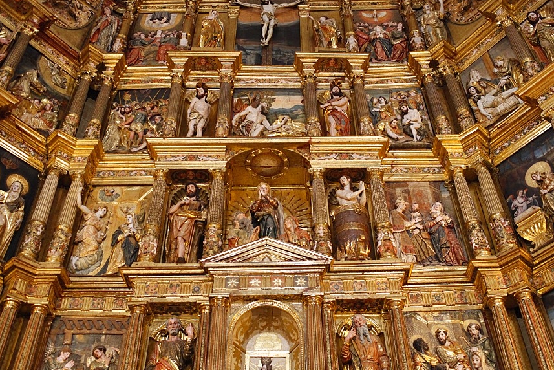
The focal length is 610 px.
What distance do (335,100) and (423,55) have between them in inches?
102

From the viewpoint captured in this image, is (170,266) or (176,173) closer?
(170,266)

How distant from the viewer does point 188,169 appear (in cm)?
1261

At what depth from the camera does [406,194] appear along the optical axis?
41.6 feet

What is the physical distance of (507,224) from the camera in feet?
36.3

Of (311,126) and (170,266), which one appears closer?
(170,266)

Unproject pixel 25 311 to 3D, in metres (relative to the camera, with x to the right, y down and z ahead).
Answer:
(-4.28, 2.15, 10.37)

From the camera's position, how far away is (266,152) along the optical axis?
1305 centimetres

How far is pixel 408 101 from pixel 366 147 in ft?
8.09

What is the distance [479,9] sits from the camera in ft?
46.5

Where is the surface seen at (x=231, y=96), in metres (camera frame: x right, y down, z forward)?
(-1.10, -2.15, 14.69)

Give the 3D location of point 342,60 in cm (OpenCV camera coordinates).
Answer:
(164, -312, 1519)

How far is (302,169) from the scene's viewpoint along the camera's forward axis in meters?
13.2

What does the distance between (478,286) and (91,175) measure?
807 cm

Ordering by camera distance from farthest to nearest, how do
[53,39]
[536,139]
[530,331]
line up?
[53,39], [536,139], [530,331]

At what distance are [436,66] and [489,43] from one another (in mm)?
1377

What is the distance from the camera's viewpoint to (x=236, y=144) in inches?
508

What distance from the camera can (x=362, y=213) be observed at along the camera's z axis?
12.1 m

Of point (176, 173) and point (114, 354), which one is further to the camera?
point (176, 173)

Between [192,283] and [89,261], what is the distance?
2.34 meters

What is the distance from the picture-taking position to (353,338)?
33.0 feet

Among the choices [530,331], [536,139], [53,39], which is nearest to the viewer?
[530,331]

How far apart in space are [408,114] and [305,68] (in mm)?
2812
